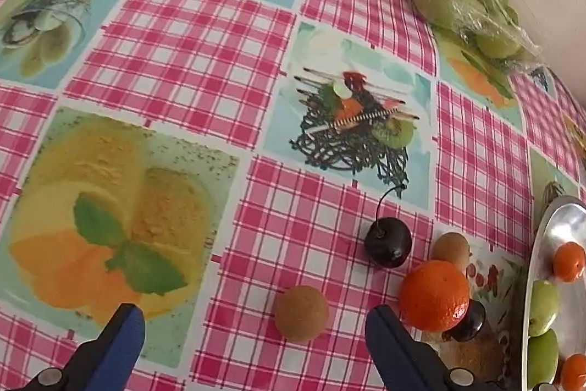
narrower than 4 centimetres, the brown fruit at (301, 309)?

yep

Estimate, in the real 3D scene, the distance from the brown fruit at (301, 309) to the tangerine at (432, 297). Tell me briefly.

The distance is about 7.1 centimetres.

